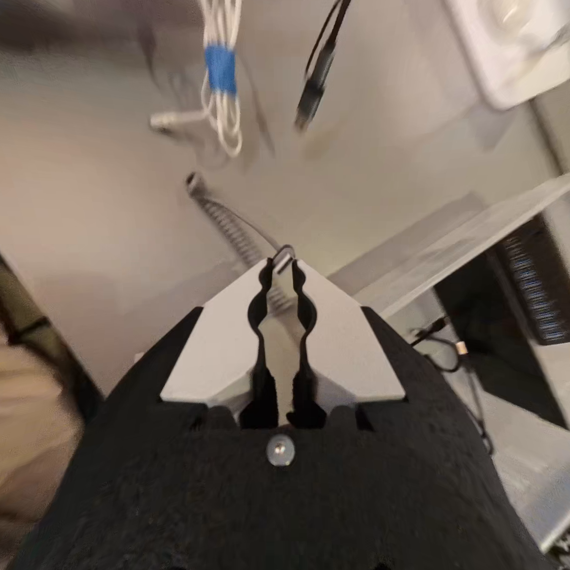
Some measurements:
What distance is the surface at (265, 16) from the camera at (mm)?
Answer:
Depth: 233 millimeters.
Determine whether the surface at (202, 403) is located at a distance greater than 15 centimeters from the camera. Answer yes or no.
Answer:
No.
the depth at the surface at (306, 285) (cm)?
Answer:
Maybe 10.7 centimeters.
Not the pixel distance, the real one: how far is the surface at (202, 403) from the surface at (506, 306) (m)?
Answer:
0.254 meters
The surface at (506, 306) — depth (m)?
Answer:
I'd estimate 0.204 meters.
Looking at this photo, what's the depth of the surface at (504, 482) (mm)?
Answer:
Roughly 207 millimeters.
